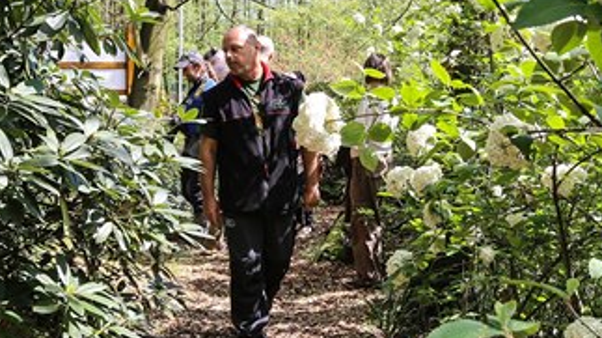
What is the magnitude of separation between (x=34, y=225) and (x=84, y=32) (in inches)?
32.3

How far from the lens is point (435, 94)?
2005 millimetres

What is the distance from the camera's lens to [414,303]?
4.04 metres

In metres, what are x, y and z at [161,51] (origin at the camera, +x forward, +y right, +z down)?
(6.98, -1.39, -1.18)

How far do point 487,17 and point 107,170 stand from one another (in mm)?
2105

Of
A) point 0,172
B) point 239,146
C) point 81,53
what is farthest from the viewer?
point 239,146

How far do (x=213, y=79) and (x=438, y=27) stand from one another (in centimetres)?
297

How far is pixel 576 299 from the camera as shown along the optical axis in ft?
7.38

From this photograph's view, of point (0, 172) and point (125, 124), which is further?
point (125, 124)

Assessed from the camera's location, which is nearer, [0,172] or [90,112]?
[0,172]

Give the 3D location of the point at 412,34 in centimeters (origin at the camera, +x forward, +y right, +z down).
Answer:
(522, 87, -103)

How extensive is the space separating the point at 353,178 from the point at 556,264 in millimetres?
3286

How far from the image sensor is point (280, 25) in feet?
65.1

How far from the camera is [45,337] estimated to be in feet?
9.20

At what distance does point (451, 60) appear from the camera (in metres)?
3.87

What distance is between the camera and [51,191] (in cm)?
262

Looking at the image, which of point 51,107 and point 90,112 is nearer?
point 51,107

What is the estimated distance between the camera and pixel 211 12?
2803 cm

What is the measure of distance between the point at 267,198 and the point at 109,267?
988 millimetres

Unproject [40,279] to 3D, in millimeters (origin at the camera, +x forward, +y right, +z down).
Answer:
(2767, -1031, 439)

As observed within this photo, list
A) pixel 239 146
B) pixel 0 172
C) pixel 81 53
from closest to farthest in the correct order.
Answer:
1. pixel 0 172
2. pixel 81 53
3. pixel 239 146

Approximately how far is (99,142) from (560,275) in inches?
73.1

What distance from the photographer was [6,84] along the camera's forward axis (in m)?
2.53
